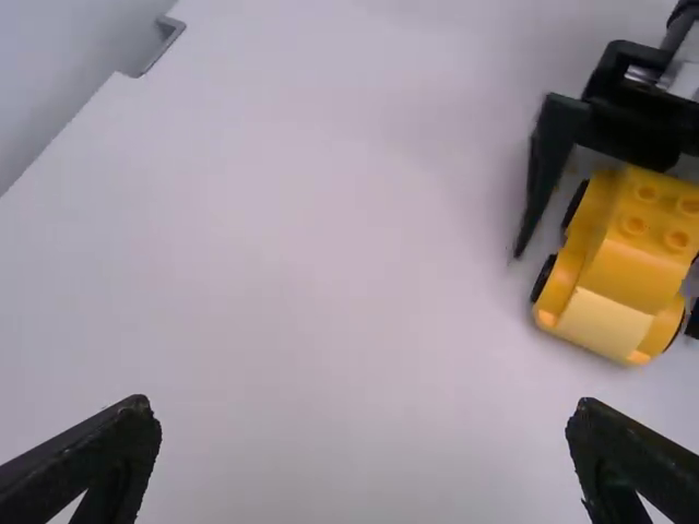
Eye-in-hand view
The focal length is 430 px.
How far is the spot at (45, 27) located from the spot at (300, 409)?
A: 1094 millimetres B: 745 millimetres C: 508 millimetres D: 346 millimetres
D
How far does the camera sit from the spot at (509, 47)?
A: 39 millimetres B: 292 millimetres C: 150 millimetres D: 77 millimetres
B
Out of the spot at (300, 409) and the spot at (299, 242), which one is the farther away?
A: the spot at (299, 242) B: the spot at (300, 409)
A
Which sits closer to the camera, the spot at (543, 441) or the spot at (274, 149), in this frame?
A: the spot at (274, 149) B: the spot at (543, 441)
B
Please report the distance between the lens and the spot at (241, 234).
A: 141 millimetres B: 271 millimetres
B
camera to the spot at (45, 27) distance pls
A: 323 millimetres B: 155 millimetres C: 673 millimetres
A
